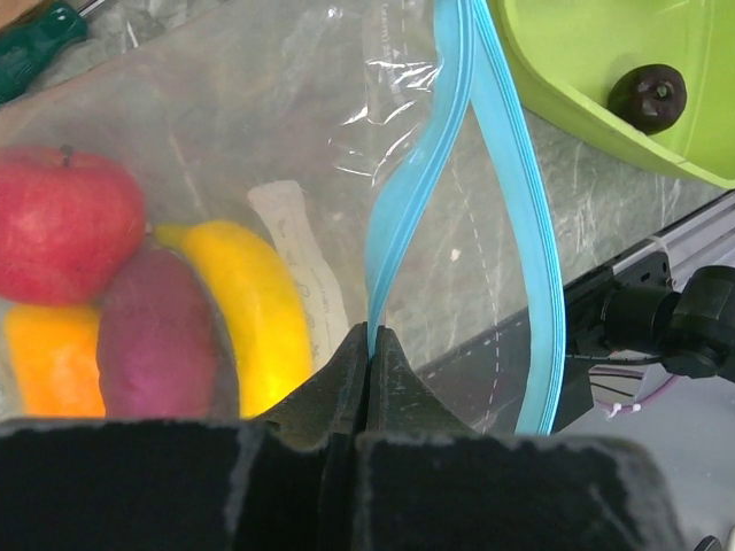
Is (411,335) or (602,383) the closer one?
(411,335)

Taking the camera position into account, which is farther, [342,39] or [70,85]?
[342,39]

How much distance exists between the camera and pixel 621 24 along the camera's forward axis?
46.7cm

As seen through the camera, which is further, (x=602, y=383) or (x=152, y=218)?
(x=602, y=383)

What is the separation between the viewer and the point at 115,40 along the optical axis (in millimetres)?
283

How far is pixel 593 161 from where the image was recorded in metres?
0.47

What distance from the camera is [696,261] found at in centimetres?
56.0

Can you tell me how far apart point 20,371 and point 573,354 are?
42.2cm

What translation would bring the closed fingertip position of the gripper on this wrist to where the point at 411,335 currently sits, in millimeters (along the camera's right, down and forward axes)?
(32, 29, 236)

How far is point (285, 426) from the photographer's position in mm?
76

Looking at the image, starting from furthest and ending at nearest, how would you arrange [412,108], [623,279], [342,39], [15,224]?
[623,279] → [412,108] → [342,39] → [15,224]

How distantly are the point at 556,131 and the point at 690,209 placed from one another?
0.775ft

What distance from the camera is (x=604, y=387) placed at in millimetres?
489

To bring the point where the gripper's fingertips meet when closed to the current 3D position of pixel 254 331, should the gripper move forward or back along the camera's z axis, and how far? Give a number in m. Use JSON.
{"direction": "forward", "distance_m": 0.102}

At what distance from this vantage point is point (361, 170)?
360mm

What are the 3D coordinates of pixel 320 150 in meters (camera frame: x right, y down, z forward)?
(-0.032, -0.086, 0.347)

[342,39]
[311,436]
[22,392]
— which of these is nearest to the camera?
[311,436]

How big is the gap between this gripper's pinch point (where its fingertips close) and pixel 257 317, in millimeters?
119

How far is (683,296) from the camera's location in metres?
0.39

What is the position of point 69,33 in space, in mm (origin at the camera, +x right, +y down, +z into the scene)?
(-150, -122, 259)

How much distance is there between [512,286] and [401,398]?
1.187 ft

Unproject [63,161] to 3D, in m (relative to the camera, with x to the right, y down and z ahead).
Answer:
(-0.157, -0.059, 0.265)

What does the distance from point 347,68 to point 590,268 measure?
0.30 m

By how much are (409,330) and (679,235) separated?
0.37 metres

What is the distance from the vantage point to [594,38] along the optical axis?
1.480ft

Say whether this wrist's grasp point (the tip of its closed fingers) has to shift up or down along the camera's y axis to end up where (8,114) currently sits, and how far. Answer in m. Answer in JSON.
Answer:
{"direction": "up", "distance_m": 0.101}

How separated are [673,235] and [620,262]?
0.306ft
